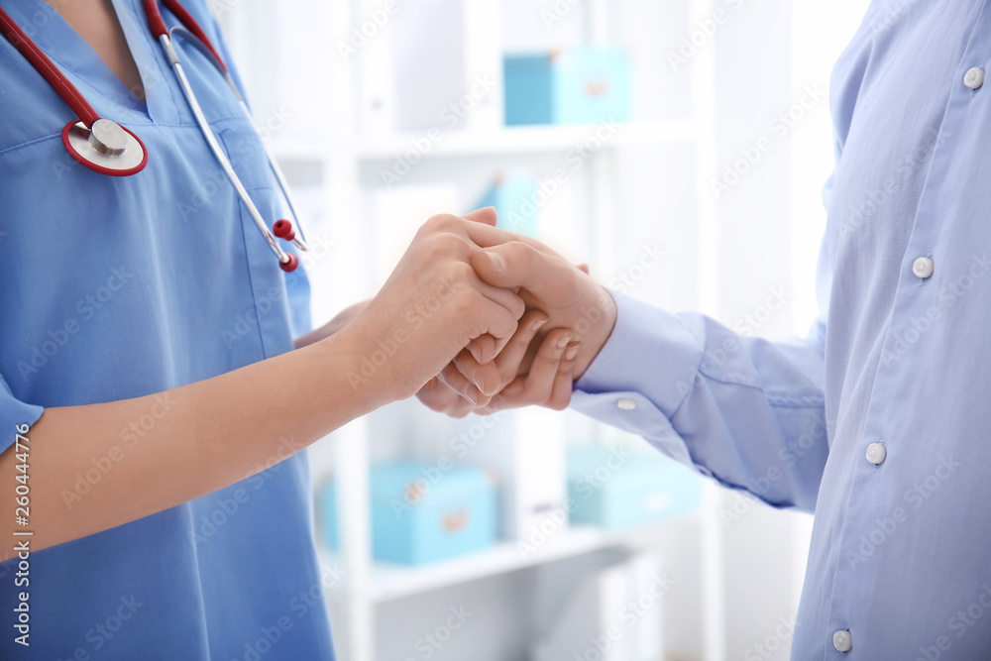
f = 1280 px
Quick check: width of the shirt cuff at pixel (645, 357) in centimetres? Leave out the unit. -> 7.6
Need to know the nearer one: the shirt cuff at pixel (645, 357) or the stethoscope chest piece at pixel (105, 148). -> stethoscope chest piece
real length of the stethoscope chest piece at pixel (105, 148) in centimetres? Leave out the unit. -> 5.0
